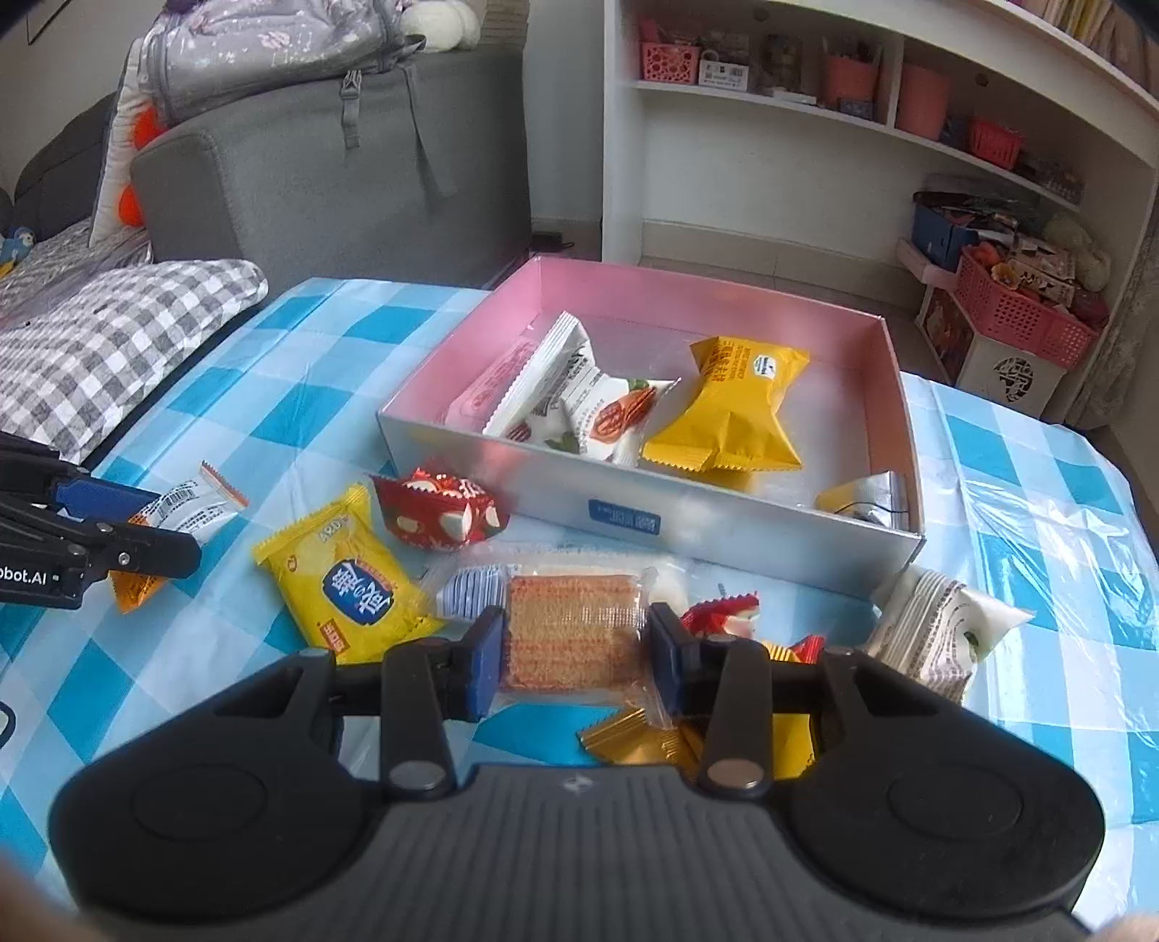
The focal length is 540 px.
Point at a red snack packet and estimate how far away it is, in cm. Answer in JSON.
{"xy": [432, 511], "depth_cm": 20.3}
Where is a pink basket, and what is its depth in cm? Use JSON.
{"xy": [999, 312], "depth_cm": 68.1}
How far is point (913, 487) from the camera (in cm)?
20.3
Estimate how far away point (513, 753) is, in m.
0.181
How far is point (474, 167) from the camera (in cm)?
80.4
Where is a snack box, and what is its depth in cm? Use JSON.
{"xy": [847, 420], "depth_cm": 29.8}
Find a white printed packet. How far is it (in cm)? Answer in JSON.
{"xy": [561, 403], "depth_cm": 23.3}
